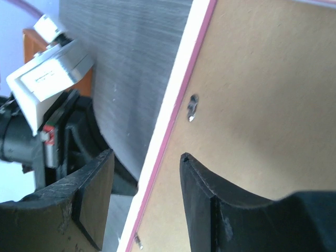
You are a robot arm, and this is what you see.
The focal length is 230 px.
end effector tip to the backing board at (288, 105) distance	97 millimeters
